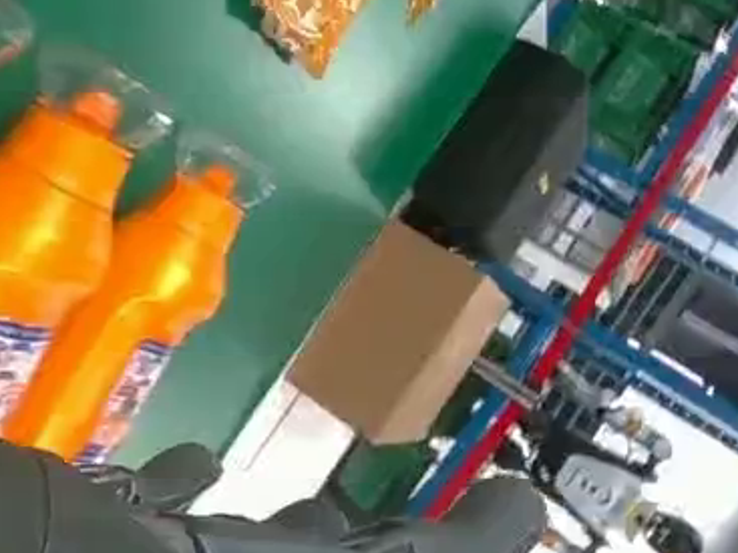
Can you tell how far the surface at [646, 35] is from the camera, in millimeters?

2925 mm

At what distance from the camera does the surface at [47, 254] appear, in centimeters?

35.9 cm

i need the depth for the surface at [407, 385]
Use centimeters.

90.1 cm

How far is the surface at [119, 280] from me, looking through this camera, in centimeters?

45.6 cm

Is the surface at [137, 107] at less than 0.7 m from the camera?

yes

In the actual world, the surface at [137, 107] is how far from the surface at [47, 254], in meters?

0.076 m

